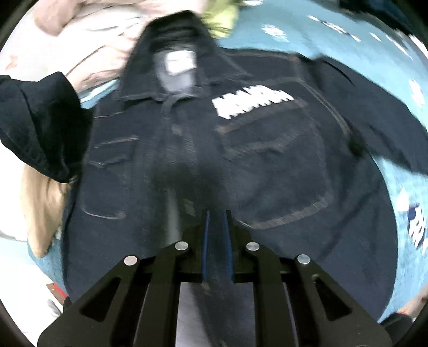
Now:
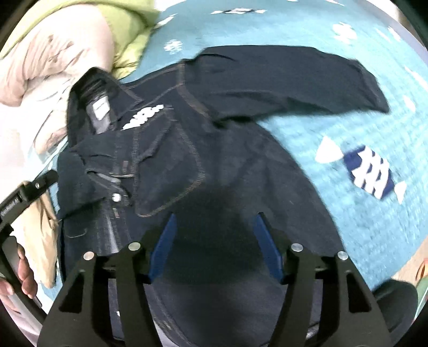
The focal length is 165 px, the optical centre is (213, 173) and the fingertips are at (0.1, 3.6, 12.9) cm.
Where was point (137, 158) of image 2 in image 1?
[255, 147]
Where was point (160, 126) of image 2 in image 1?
[297, 121]
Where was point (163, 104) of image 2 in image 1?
[289, 94]
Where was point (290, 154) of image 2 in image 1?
[389, 196]
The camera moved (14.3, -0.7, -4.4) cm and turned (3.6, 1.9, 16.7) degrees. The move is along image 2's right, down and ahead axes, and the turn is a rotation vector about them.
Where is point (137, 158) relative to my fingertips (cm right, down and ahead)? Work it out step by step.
Match in image 1: (255, 147)
Lens distortion: small
Without the rotation = (255, 147) rotated by (-3.6, -1.9, -16.7) degrees = (241, 148)
Disparity in x = 241 - 137 = 104 px
Pixels from centre = 241 - 213 = 28 px
Depth = (focal length * move right - pixels from centre * move ahead) / disparity = (165 * 14.3 - 28 * (-4.4)) / 104 = (2359.5 - (-123.2)) / 104 = 2482.7 / 104 = 23.9 cm
Right of the camera ≈ -11.9 cm
Down from the camera ≈ -2.4 cm
From the fingertips = (right, down, depth) - fingertips = (-11.9, -2.4, 23.9) - (0.1, 3.6, 12.9) = (-12.0, -6.0, 11.0) cm
Between the fingers? no
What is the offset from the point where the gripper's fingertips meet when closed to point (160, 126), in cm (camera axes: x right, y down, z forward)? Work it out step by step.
Match in image 1: (297, 121)
Lens distortion: too large to triangulate
Depth ≈ 22.2 cm
Right of the camera ≈ -7.6 cm
Down from the camera ≈ -6.9 cm
From the fingertips = (right, down, depth) - fingertips = (-7.6, -6.9, 22.2) - (0.1, 3.6, 12.9) = (-7.7, -10.5, 9.3) cm
Between the fingers? no
